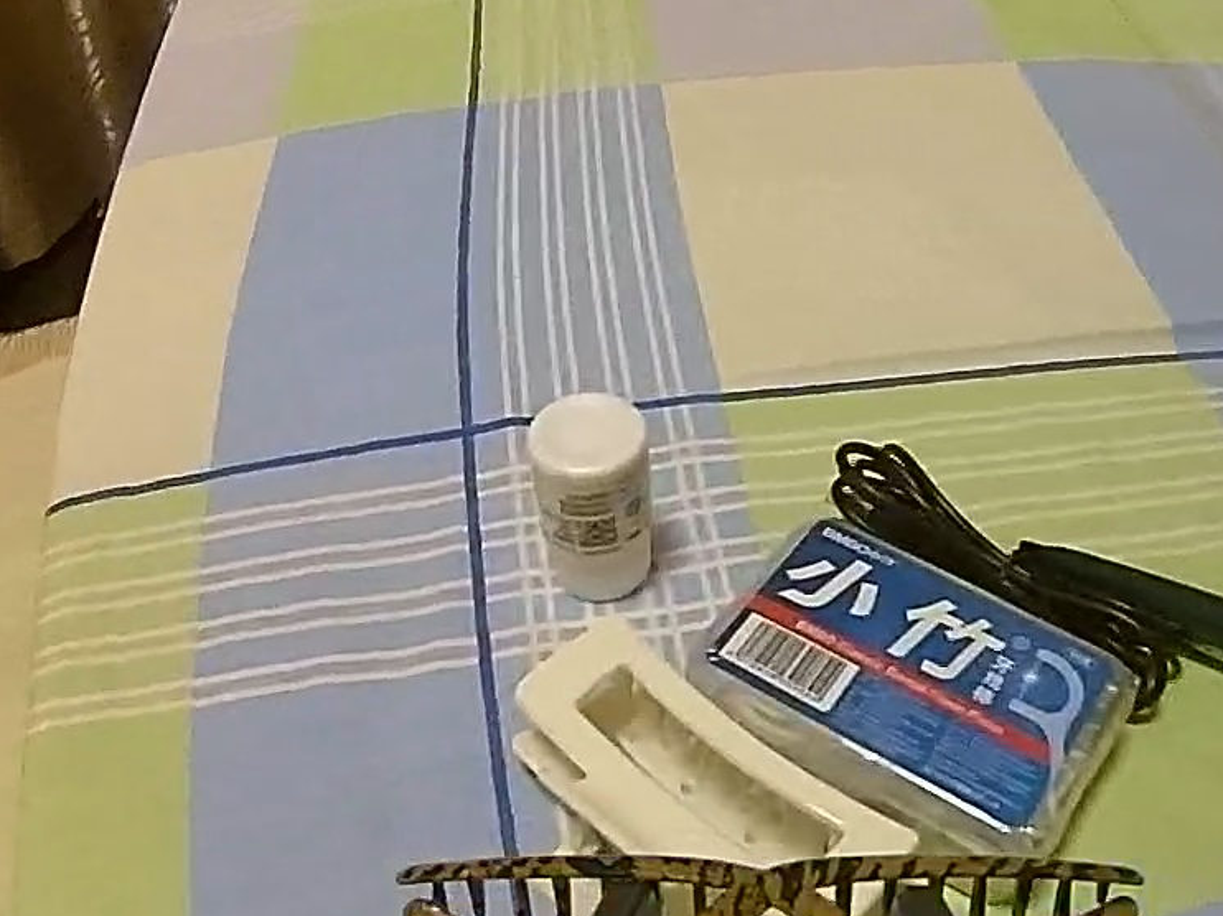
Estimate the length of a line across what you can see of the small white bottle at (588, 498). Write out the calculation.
Real size ~ 2.7 cm
Opposite edges: (534, 504), (652, 492)
Size in the image = sqrt((652 - 534)**2 + (504 - 492)**2) = 119 px
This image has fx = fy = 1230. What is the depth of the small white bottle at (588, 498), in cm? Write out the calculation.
Depth = focal length * real size / size in the image = 1230 * 2.7 / 119 = 27.9 cm
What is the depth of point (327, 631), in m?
0.288
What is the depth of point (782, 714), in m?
0.247
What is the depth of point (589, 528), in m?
0.275
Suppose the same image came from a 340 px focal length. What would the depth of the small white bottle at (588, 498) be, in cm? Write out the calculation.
Depth = focal length * real size / size in the image = 340 * 2.7 / 119 = 7.7 cm
